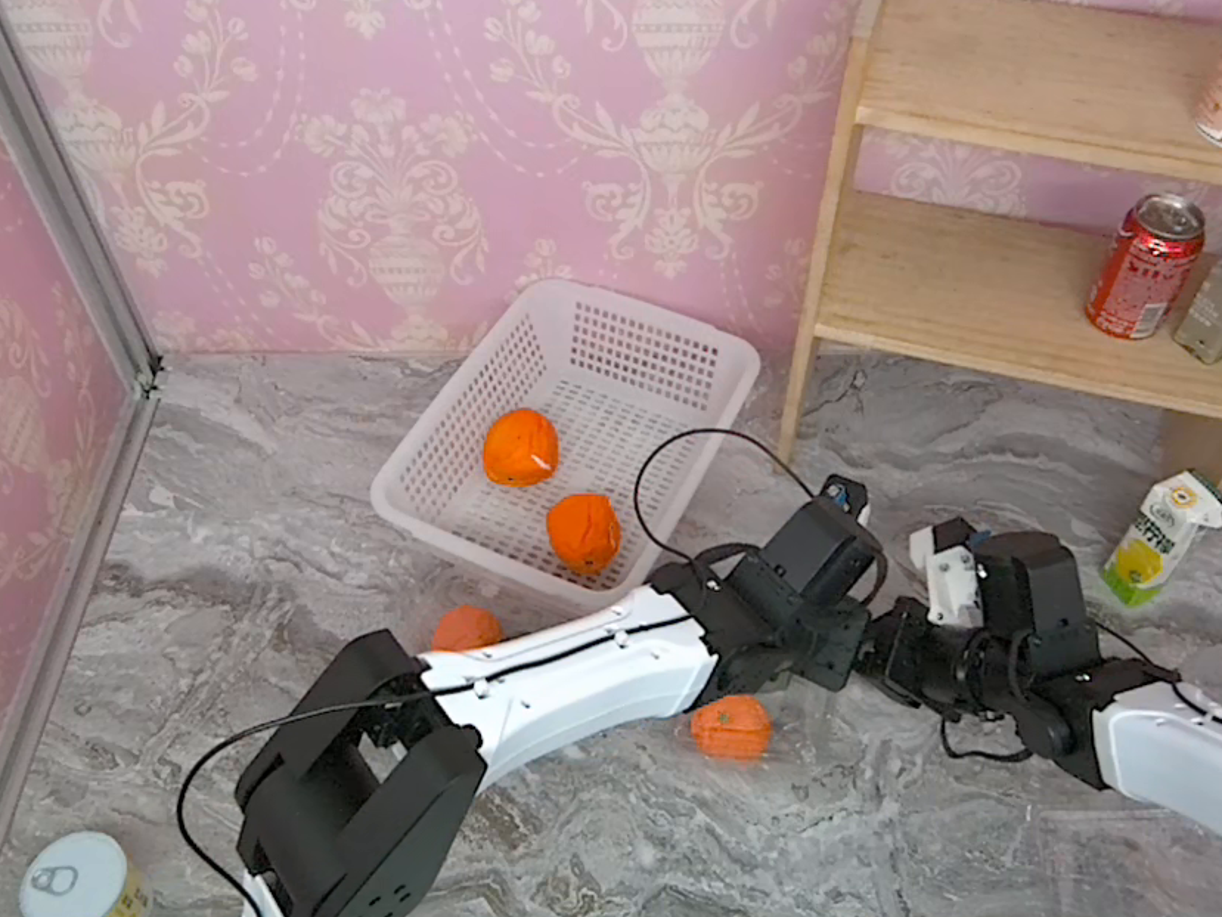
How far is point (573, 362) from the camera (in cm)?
119.2
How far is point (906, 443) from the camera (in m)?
1.154
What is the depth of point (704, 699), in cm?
65.1
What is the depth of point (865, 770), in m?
0.927
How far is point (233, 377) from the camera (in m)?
1.217
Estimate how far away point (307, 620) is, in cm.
102.3
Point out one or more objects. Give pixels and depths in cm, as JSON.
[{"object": "white plastic basket", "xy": [636, 393], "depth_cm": 118.6}, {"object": "wooden shelf", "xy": [986, 290], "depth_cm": 99.4}, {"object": "green white juice carton", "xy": [1138, 570], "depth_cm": 98.9}, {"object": "red soda can", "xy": [1137, 287], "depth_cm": 89.8}]
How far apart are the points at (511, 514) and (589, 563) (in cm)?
12.3
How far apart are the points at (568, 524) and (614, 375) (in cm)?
23.8
